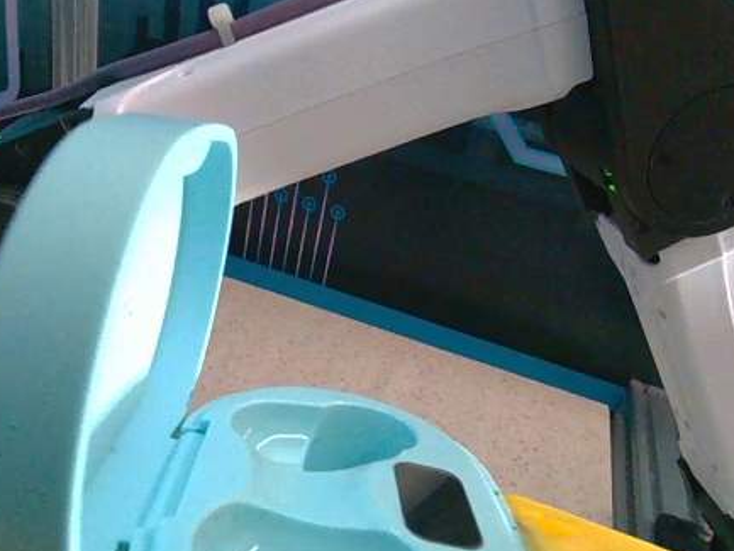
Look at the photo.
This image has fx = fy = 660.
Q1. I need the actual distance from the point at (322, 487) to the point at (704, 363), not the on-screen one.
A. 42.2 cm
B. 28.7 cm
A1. B

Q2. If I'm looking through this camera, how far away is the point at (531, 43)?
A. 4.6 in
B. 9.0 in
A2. B

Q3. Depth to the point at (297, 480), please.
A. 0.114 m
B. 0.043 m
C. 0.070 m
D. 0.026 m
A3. C

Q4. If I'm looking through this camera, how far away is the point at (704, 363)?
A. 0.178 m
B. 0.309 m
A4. B

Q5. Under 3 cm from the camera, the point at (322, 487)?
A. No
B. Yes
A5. A

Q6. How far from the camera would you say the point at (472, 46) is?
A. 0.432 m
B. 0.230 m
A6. B

